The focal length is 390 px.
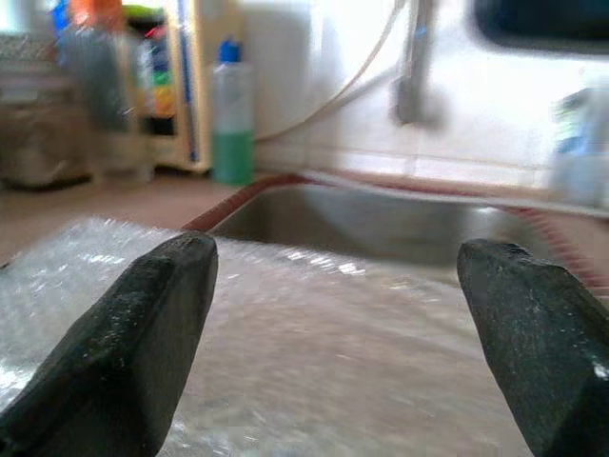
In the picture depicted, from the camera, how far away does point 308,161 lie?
69.8 cm

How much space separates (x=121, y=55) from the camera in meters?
0.51

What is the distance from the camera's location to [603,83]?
544 mm

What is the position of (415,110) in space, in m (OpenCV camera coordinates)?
(0.181, -0.182, 0.619)

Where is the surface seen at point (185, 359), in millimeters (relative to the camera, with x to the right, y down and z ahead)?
(-25, 29, 81)

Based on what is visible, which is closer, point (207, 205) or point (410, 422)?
point (410, 422)

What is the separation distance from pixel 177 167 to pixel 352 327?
0.45 meters

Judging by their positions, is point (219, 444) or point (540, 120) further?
point (540, 120)

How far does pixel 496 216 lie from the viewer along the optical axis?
21.23 inches

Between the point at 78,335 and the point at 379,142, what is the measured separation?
25.02 inches

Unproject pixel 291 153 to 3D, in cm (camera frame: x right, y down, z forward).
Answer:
(-2.2, -12.8, 70.2)

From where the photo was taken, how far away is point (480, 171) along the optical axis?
0.63 meters

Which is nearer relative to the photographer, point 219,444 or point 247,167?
point 219,444

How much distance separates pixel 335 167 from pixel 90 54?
1.317 feet

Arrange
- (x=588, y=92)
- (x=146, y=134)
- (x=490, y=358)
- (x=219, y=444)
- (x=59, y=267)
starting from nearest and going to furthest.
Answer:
(x=490, y=358) < (x=219, y=444) < (x=59, y=267) < (x=588, y=92) < (x=146, y=134)

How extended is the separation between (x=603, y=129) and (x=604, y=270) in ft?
0.77

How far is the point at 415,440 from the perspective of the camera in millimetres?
162

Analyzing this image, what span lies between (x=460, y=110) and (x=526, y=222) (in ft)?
0.69

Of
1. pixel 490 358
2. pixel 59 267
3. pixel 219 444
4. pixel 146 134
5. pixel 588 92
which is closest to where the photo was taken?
pixel 490 358

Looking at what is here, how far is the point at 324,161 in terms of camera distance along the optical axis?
691 mm

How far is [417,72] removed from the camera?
594 mm

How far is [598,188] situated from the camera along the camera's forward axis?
0.50m

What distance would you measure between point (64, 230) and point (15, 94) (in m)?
0.24
